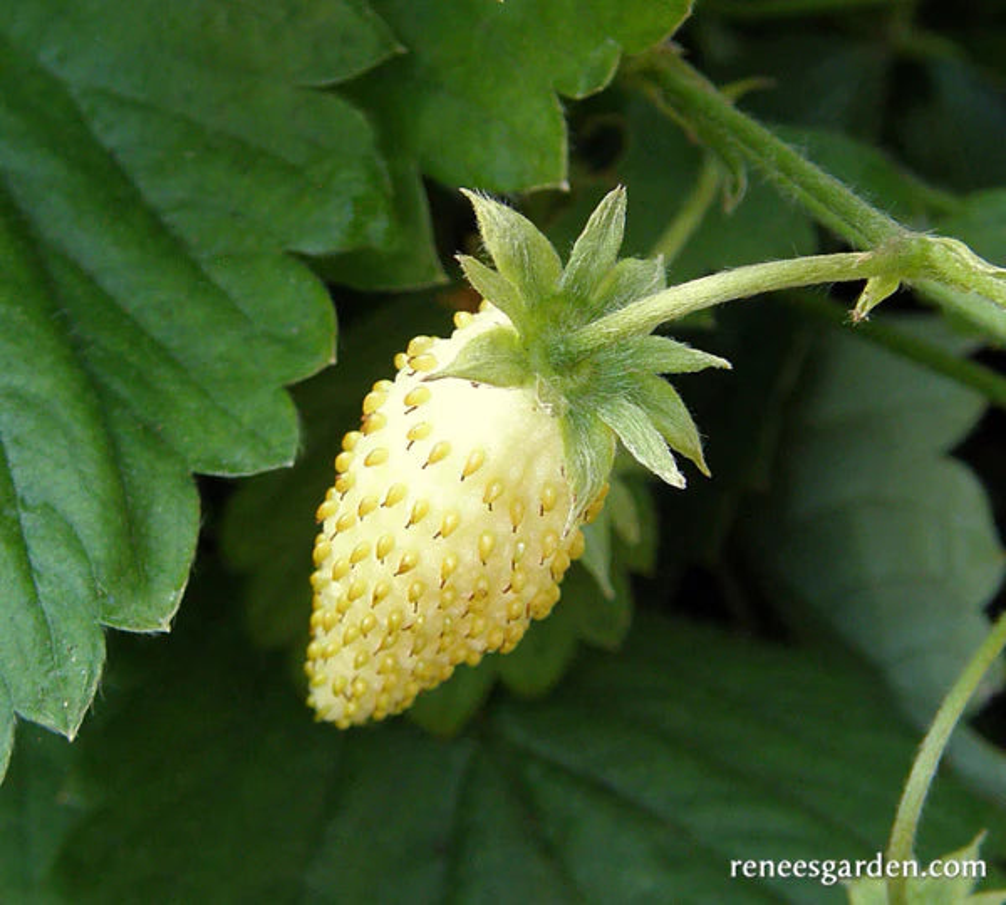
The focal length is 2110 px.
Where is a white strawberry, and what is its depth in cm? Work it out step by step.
Position in the image: (487, 466)
Edge pixels: (331, 718), (622, 195)
Span in the image = √((622 - 331)² + (718 - 195)²) = 599 px
Real span ≈ 2.5 cm
Depth = focal length × real span / span in the image = 2110 × 2.5 / 599 = 8.8 cm
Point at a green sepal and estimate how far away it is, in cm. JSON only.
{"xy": [596, 248], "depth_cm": 8.8}
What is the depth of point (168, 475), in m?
0.099
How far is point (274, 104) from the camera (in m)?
0.105
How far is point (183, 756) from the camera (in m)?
0.124
